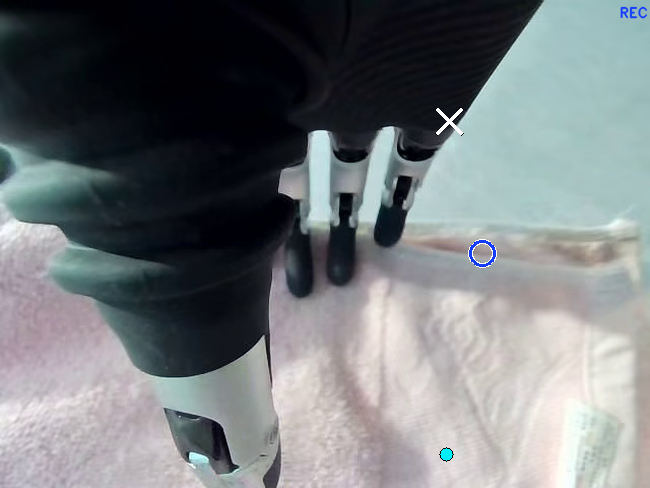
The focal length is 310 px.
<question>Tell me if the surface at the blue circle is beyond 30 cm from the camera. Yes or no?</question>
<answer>No.</answer>
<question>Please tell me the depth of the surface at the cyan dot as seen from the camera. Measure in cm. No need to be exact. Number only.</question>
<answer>16</answer>
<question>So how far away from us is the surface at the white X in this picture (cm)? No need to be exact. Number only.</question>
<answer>8</answer>
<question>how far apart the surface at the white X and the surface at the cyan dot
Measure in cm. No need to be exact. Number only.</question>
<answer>16</answer>
